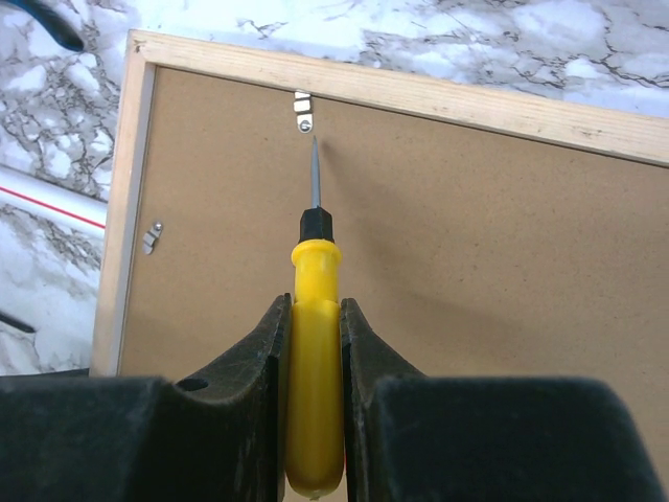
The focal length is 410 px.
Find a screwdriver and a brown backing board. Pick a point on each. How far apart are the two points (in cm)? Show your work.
Screwdriver: pixel (315, 420), depth ≈ 10.4 cm
Brown backing board: pixel (505, 255), depth ≈ 18.5 cm
Offset across the image ≈ 9.2 cm
Depth offset = 18.5 − 10.4 = 8.1 cm
Total distance = √(offset across the image² + depth offset²) = √(9.2² + 8.1²) = 12.3 cm
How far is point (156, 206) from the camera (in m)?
0.236
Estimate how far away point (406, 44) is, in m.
0.232
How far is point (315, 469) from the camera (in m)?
0.098
